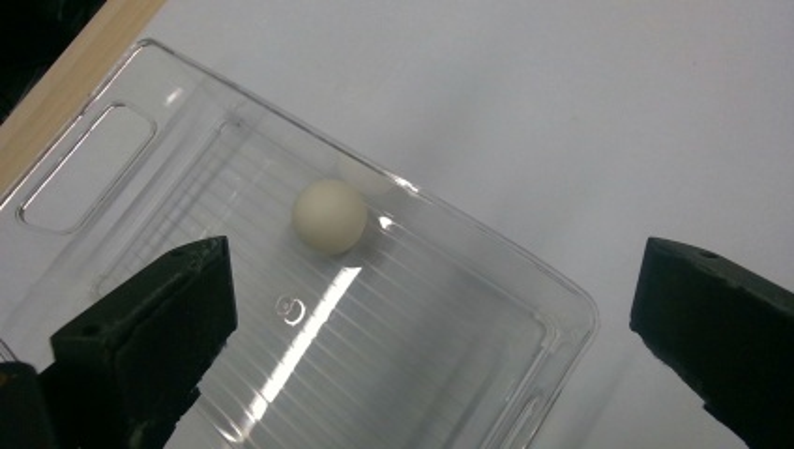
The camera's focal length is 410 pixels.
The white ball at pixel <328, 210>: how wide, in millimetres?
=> About 41 mm
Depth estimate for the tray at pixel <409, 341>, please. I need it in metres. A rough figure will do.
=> About 0.22 m
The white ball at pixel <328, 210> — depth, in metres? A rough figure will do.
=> About 0.23 m
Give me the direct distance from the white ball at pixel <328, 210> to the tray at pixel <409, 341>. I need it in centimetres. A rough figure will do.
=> About 8 cm
